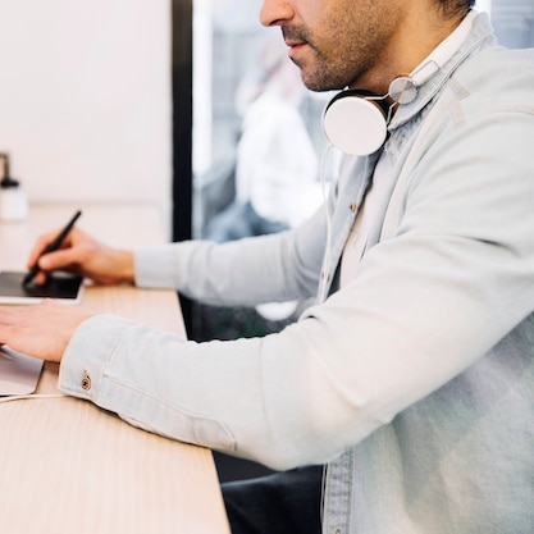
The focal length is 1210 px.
<question>the white headphone vs the stylus pen at pixel <50, 249>, which is further away</question>
<answer>The stylus pen is more distant.</answer>
<question>Quick one: depth of the shirt cuff at pixel <90, 355> in meters?</question>
<answer>About 1.10 m.</answer>
<question>The white headphone length in meters?</question>
<answer>Looks like 0.19 m.</answer>
